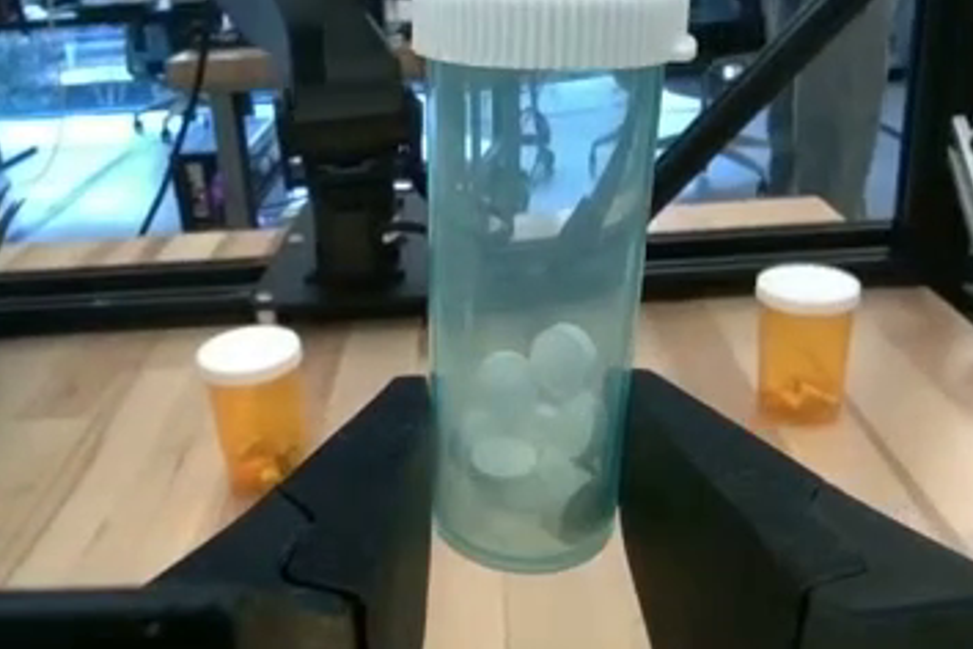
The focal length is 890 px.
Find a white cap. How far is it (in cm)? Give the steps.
Pixel: (515, 20)
Edges: (413, 20), (688, 20)
Size in pixels = 688 − 413 = 275 px
Real size ≈ 2.5 cm
Distance = focal length × real size ÷ size in pixels = 890 × 2.5 ÷ 275 = 8.1 cm
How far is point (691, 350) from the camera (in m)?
0.50
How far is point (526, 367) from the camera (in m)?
0.09
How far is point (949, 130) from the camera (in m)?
0.52
